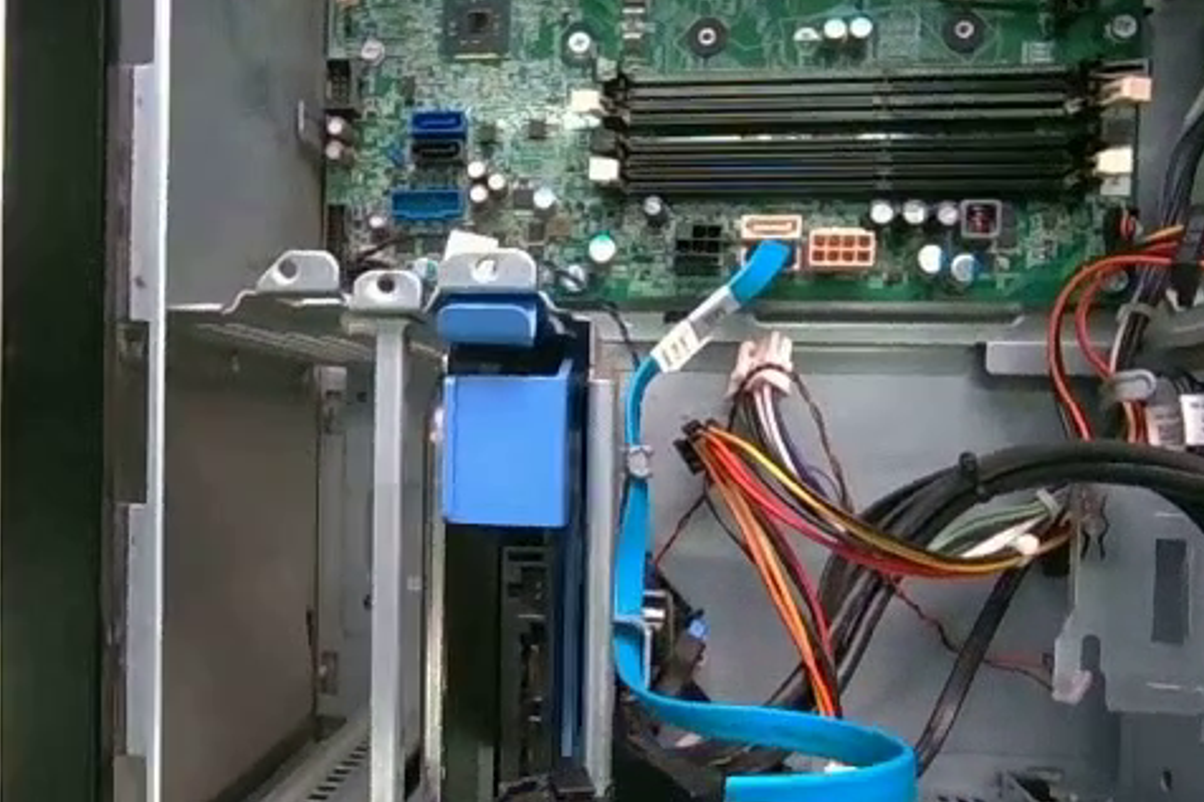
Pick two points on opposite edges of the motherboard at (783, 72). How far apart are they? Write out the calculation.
Physical span ~ 23.5 cm
Endpoints: (330, 72), (1136, 72)
Span in pixels = 1136 - 330 = 806 px
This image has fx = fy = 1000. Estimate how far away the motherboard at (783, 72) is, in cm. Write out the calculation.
Depth = focal length * physical span / span in pixels = 1000 * 23.5 / 806 = 29.2 cm
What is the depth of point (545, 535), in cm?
17.9
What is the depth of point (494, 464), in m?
0.17
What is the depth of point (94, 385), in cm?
16.9
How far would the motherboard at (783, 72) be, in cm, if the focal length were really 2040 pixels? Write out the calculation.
Depth = focal length * physical span / span in pixels = 2040 * 23.5 / 806 = 59.5 cm
